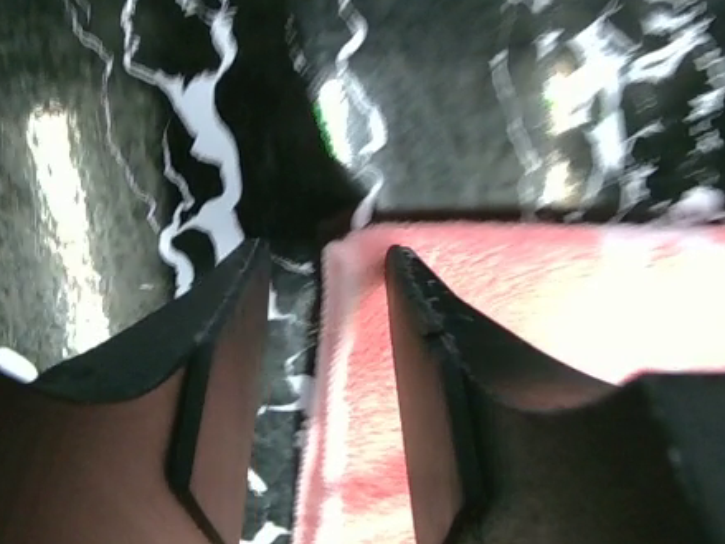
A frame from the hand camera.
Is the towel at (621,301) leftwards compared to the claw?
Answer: nope
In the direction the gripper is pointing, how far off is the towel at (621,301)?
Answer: about 0.6cm
